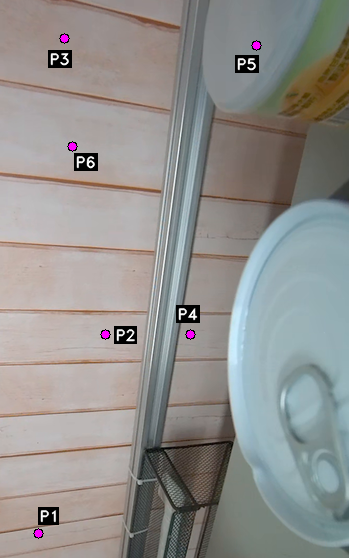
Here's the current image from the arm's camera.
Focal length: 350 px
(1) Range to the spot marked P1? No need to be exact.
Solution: 0.45 metres
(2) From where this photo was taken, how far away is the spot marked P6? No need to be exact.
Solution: 0.40 metres
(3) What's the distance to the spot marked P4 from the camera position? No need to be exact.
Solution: 0.49 metres
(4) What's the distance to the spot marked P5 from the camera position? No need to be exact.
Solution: 0.18 metres
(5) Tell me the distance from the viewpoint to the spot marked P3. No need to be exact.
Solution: 0.38 metres
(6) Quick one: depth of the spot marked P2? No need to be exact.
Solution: 0.45 metres
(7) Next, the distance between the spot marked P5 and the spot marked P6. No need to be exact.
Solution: 0.26 metres
